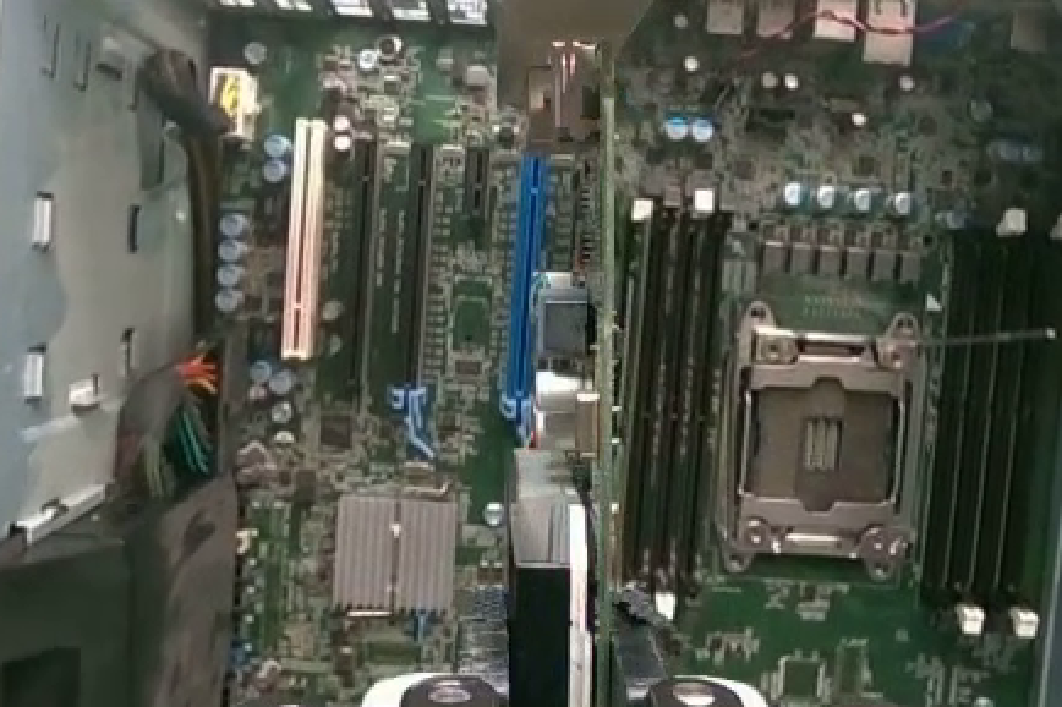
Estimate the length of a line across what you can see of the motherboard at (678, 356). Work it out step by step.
Physical span: about 31.2 cm
Opposite edges: (225, 332), (1059, 377)
Span in pixels = sqrt((1059 - 225)^2 + (377 - 332)^2) = 835 px
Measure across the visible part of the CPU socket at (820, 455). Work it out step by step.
Physical span: about 8.3 cm
Opposite edges: (814, 557), (828, 337)
Span in pixels = sqrt((828 - 814)^2 + (557 - 337)^2) = 220 px
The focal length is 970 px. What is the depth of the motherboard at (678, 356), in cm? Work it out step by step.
Depth = focal length * physical span / span in pixels = 970 * 31.2 / 835 = 36.2 cm
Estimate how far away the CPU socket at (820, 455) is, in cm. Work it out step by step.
Depth = focal length * physical span / span in pixels = 970 * 8.3 / 220 = 36.6 cm
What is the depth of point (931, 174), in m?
0.359
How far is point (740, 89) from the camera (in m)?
0.355
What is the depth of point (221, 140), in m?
0.349
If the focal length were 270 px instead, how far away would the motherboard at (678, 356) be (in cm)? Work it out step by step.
Depth = focal length * physical span / span in pixels = 270 * 31.2 / 835 = 10.1 cm
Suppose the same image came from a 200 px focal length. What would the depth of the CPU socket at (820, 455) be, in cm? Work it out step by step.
Depth = focal length * physical span / span in pixels = 200 * 8.3 / 220 = 7.5 cm
